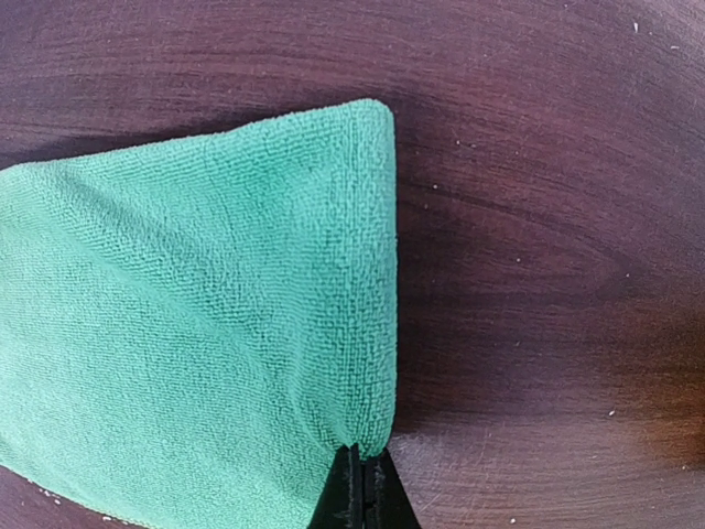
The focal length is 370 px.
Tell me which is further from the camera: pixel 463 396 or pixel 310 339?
pixel 463 396

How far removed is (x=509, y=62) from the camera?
0.364 ft

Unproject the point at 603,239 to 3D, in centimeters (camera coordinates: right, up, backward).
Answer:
(8.8, 0.8, -11.4)

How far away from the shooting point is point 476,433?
0.120 meters

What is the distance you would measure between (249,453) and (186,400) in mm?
27

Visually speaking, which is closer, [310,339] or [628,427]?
[310,339]

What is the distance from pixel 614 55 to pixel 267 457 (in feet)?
0.642

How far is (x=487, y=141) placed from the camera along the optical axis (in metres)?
0.113

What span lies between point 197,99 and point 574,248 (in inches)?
5.59

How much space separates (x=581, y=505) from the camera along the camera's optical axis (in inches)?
4.76

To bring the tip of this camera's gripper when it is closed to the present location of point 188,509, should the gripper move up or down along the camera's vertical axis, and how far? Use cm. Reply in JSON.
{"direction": "down", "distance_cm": 4.2}

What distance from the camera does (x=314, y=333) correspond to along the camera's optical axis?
0.095 meters

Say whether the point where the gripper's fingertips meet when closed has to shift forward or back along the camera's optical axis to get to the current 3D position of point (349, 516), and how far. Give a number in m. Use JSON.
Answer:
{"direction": "back", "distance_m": 0.031}

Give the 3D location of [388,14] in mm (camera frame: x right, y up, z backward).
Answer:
(11, 87, -111)

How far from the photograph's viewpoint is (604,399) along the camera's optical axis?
117mm

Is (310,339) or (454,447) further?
(454,447)

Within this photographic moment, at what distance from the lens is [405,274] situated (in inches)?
4.61

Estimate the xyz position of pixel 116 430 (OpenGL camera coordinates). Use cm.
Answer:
(-9.4, -6.5, -11.4)

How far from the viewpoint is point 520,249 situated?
0.115 meters

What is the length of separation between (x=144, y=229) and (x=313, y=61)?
0.254 feet

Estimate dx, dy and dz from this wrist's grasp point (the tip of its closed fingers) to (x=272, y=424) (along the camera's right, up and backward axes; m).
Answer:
(-0.028, 0.005, -0.014)

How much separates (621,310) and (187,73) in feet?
0.601

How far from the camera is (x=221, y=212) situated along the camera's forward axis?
101 millimetres

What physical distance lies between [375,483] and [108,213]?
108 millimetres

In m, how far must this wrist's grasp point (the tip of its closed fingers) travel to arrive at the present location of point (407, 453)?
0.036
